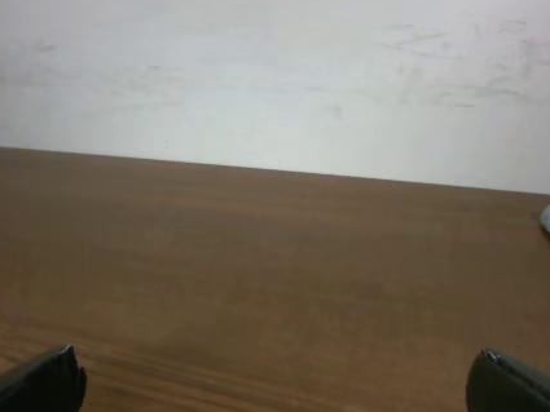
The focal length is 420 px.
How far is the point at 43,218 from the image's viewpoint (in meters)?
0.52

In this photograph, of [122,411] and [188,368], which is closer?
[122,411]

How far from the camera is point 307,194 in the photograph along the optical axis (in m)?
0.58

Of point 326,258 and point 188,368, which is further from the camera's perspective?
point 326,258

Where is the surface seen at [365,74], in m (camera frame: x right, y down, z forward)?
(0.121, -0.176, 0.564)

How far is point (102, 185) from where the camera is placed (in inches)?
23.88

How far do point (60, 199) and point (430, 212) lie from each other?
1.608ft

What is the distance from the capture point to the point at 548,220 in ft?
1.59

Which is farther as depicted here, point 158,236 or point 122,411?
point 158,236

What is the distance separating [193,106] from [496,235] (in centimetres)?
44.9

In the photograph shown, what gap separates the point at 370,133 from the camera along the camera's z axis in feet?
1.96

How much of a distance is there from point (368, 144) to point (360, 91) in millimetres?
76

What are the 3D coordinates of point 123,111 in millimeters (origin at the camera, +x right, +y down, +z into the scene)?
(-241, -150, 669)

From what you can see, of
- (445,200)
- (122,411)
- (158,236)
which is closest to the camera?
(122,411)

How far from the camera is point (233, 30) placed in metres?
0.58

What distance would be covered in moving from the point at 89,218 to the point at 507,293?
1.546 feet

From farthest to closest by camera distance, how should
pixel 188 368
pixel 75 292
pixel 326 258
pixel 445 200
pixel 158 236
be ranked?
1. pixel 445 200
2. pixel 158 236
3. pixel 326 258
4. pixel 75 292
5. pixel 188 368

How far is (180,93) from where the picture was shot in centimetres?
63.4

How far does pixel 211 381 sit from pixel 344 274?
17.4cm

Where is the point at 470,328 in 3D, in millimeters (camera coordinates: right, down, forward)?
(163, 102, 346)

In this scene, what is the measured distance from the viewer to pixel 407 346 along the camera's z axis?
328mm

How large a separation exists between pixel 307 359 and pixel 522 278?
0.24 m

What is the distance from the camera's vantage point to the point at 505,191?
579 millimetres
